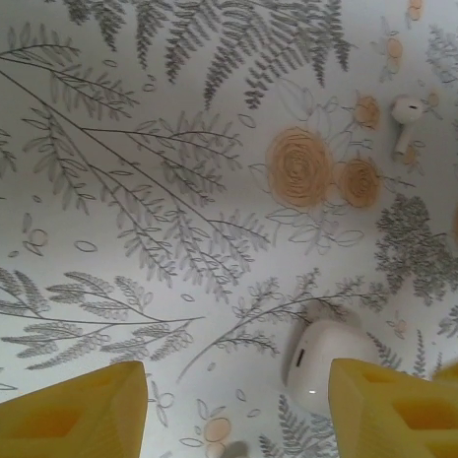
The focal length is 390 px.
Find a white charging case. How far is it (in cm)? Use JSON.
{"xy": [327, 340], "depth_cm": 18.5}
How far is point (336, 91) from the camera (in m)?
0.201
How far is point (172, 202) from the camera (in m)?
0.162
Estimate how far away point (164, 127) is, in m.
0.160
